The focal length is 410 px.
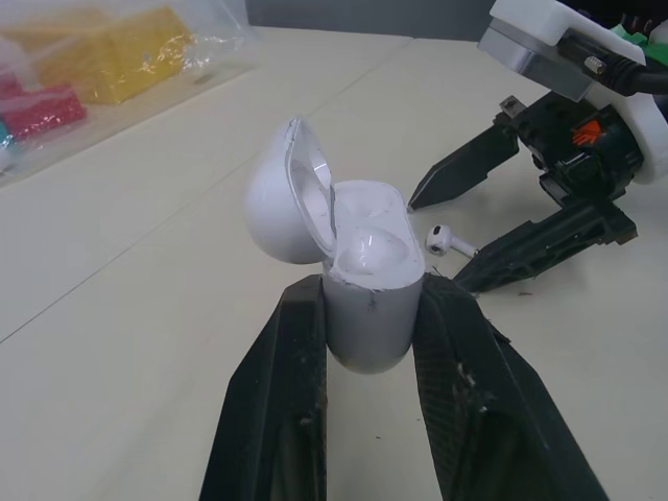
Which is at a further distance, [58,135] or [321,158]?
[58,135]

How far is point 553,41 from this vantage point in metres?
0.144

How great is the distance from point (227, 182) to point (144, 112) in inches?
7.89

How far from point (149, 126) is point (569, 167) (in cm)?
37.8

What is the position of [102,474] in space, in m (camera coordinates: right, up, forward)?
(-0.086, -0.082, 0.148)

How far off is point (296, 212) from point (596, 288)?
18.5cm

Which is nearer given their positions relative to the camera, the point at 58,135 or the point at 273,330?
the point at 273,330

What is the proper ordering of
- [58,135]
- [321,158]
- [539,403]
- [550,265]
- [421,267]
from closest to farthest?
[539,403] → [421,267] → [321,158] → [550,265] → [58,135]

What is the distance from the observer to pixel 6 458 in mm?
153

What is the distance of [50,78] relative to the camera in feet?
1.371

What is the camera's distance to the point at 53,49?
0.415m

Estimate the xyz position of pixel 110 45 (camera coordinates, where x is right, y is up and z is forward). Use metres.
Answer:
(-0.237, 0.214, 0.423)

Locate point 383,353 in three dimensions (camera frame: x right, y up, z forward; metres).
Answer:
(0.010, -0.022, 0.087)

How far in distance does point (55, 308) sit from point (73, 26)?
373mm

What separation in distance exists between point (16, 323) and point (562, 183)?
28.0 cm

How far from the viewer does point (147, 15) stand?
1.535ft

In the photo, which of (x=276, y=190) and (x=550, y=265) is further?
(x=550, y=265)

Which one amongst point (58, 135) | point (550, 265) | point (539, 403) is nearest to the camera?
point (539, 403)

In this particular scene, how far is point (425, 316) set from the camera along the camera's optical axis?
0.081 metres

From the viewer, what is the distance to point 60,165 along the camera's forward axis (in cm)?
35.1

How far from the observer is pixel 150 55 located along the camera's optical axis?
466 millimetres

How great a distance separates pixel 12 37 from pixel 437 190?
0.496m

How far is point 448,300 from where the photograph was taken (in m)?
0.078
